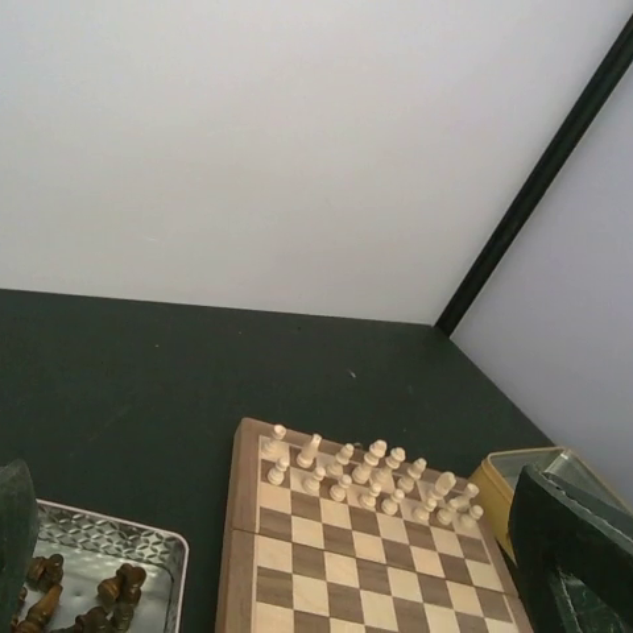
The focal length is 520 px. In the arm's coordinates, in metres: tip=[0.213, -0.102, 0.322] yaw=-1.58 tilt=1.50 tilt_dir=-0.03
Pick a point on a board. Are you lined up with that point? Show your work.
Board: at (376, 569)
Spot straight below the gripper: below the image
Error right in the image ≈ 0.203 m
Error up in the image ≈ 0.222 m
Image right, in the arm's axes = (cos(yaw), sin(yaw)) = (cos(-1.58), sin(-1.58)) = (-0.009, -1.000)
Image up, in the arm's axes = (-sin(yaw), cos(yaw)) = (1.000, -0.009)
Move = error right * image right + error up * image up = 0.203 * (-0.009, -1.000) + 0.222 * (1.000, -0.009) = (0.220, -0.205) m
Target = tip + move = (0.213, -0.102) + (0.220, -0.205) = (0.433, -0.307) m
Length of the move = sqrt(0.220^2 + (-0.205)^2) = 0.301 m
Lined up (within 0.02 m)? 0.301 >= 0.02, so no
